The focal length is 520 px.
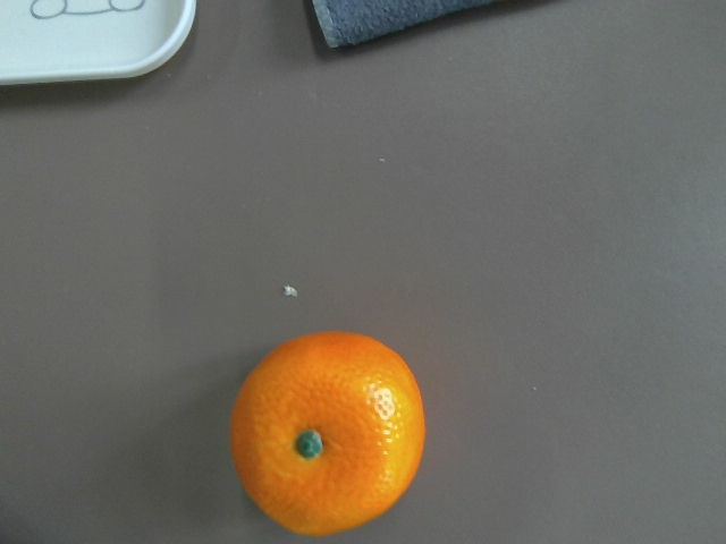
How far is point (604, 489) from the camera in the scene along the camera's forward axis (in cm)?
21.5

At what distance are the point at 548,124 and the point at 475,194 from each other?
0.04 m

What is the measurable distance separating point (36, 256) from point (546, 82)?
24.9 cm

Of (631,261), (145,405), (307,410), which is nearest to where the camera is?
(307,410)

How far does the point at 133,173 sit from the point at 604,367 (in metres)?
0.23

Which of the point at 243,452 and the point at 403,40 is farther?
the point at 403,40

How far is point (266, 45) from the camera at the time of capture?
0.797 ft

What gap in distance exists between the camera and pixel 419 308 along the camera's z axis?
22.8 cm

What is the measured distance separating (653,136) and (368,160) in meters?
0.12

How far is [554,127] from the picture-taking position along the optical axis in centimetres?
22.5

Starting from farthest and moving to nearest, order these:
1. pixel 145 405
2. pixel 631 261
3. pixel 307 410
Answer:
pixel 145 405 → pixel 631 261 → pixel 307 410

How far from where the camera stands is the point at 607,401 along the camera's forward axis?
21.6cm

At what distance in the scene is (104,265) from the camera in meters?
0.25

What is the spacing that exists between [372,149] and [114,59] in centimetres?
13.2

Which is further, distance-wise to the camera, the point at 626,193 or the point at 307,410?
the point at 626,193

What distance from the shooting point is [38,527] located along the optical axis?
0.24 metres

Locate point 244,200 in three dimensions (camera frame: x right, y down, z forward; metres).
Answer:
(-0.055, -0.032, 0.240)

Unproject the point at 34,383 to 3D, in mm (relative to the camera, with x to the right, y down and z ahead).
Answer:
(-157, 54, 249)

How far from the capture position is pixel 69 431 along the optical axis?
24.5 centimetres

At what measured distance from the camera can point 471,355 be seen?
0.22 metres

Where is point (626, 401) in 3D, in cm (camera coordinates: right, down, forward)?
(10.8, 5.4, 21.6)

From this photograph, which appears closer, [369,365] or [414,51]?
[369,365]

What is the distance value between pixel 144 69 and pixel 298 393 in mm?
167
